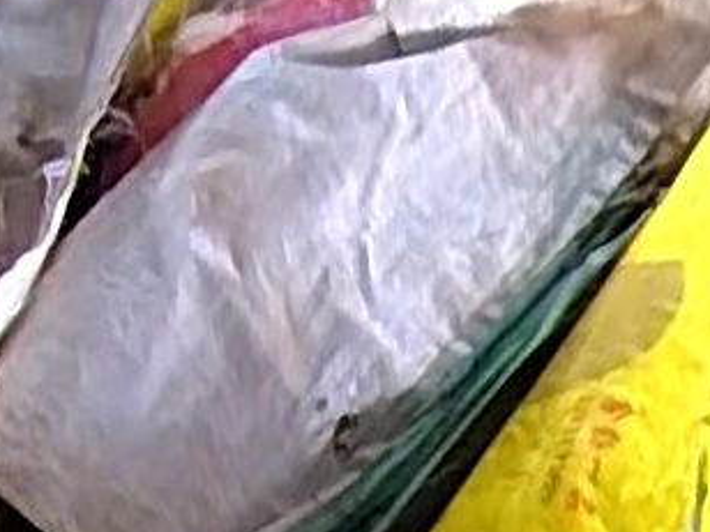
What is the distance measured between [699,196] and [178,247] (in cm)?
31.5

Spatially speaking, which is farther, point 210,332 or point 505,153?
point 505,153

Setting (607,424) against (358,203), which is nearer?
(607,424)

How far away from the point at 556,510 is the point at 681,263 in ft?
0.609

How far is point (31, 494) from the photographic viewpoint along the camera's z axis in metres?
0.754

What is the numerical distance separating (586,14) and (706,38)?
101mm

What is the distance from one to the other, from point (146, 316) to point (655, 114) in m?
0.396

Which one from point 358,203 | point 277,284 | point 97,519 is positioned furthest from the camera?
point 358,203

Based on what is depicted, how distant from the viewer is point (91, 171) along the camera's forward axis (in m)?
1.070

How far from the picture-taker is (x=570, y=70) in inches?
41.88

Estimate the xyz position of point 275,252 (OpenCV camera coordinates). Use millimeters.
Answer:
(-45, -8, 867)

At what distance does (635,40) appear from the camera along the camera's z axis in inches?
43.13

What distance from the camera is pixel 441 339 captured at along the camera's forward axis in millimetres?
869

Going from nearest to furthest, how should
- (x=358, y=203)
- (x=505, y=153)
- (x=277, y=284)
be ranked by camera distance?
(x=277, y=284) < (x=358, y=203) < (x=505, y=153)

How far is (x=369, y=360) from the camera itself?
2.748 feet

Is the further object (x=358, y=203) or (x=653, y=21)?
(x=653, y=21)

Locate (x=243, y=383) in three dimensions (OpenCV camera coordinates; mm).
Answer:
(-60, 64, 827)

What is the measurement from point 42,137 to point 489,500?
0.420 m

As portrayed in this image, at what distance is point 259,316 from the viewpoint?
0.836m

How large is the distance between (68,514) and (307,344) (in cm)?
15.9

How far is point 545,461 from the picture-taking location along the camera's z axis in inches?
30.83

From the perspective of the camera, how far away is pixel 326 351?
2.723 ft

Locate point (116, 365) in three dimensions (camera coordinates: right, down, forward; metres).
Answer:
(-0.123, 0.051, 0.790)
